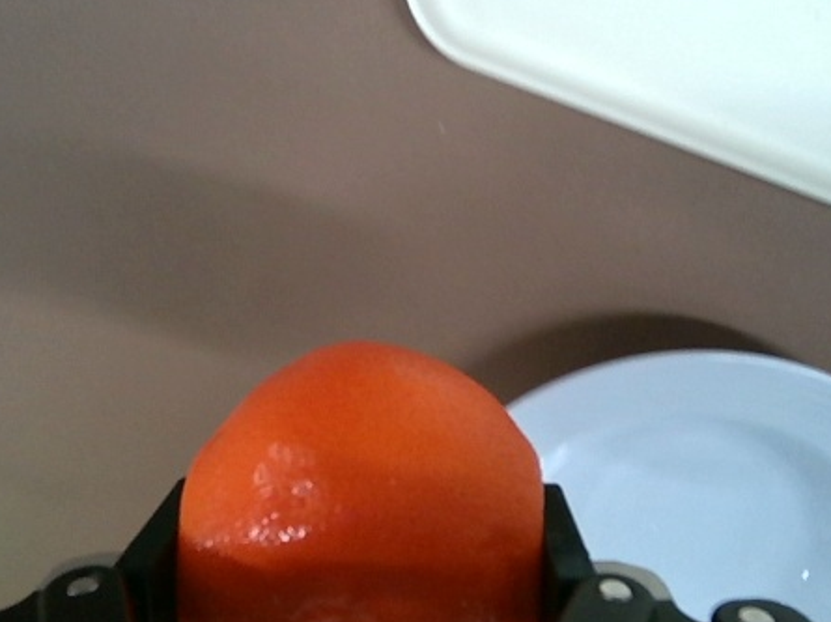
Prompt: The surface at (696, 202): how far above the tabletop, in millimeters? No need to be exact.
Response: Relative to the tabletop, the height of the surface at (696, 202) is 0 millimeters.

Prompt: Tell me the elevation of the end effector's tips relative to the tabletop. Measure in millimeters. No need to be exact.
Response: To bring its tips level with the tabletop, the hand must descend 138 millimeters.

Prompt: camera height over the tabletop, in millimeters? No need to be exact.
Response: The lens's height over the tabletop is 264 millimeters.

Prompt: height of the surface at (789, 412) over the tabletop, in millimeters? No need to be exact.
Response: Measured up from the tabletop, the surface at (789, 412) is at 24 millimeters.

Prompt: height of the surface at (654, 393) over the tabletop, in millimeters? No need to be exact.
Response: Measured up from the tabletop, the surface at (654, 393) is at 24 millimeters.

